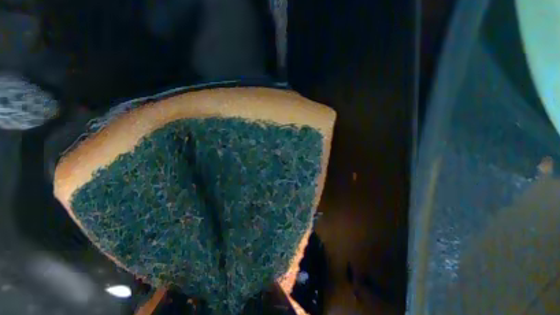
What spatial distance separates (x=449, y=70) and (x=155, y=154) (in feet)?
0.212

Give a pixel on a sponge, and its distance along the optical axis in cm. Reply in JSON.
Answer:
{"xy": [197, 200], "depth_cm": 8.1}

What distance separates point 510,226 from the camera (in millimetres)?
131

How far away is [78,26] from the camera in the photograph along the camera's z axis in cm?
8.7

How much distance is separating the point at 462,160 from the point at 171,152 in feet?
0.245

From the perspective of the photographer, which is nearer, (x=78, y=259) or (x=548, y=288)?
(x=78, y=259)

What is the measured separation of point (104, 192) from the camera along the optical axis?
82 millimetres

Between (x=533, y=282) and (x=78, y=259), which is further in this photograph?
(x=533, y=282)

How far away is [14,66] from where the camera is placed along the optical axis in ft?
0.281

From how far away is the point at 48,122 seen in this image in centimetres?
9.1

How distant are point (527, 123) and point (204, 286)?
94 mm

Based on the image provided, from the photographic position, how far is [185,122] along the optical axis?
0.085 m

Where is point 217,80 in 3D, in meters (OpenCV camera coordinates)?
(-0.014, -0.018, 0.099)

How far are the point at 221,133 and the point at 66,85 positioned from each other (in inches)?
1.43

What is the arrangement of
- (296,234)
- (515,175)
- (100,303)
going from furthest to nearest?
(515,175)
(100,303)
(296,234)

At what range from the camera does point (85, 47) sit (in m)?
0.089

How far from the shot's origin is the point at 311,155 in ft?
0.289

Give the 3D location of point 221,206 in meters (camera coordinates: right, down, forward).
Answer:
(-0.011, 0.009, 0.081)
